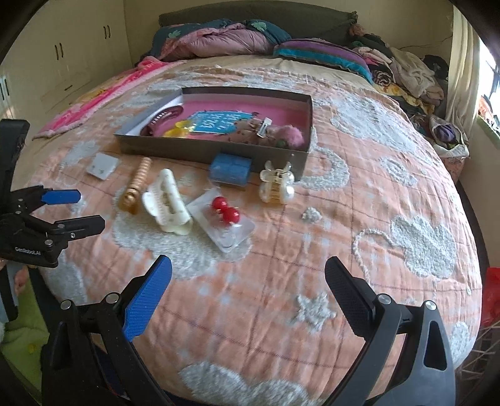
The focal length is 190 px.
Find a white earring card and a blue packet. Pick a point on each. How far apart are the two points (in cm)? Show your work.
White earring card: at (102, 166), depth: about 23.4 cm
Blue packet: at (229, 169), depth: about 20.2 cm
Difference across the image: about 21.1 cm
Depth difference = 23.4 - 20.2 = 3.2 cm
Distance = sqrt(difference across the image^2 + depth difference^2) = sqrt(21.1^2 + 3.2^2) = 21.3 cm
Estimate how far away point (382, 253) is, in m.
0.161
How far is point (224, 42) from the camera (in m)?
0.919
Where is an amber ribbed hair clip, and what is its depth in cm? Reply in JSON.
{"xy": [135, 184], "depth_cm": 20.1}
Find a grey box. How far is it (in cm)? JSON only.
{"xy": [199, 150], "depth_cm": 22.2}
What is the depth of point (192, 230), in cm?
18.6
